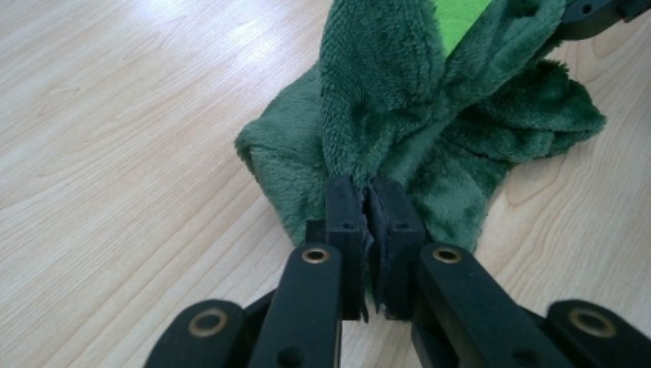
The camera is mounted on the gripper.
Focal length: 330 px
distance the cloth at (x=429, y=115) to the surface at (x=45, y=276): 20.1 cm.
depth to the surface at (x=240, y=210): 17.8 cm.
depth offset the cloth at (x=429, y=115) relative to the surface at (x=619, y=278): -2.9 cm.
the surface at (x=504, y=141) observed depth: 16.2 cm.
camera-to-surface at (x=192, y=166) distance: 19.6 cm.
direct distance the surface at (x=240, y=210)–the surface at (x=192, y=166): 4.5 cm.
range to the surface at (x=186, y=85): 23.1 cm.
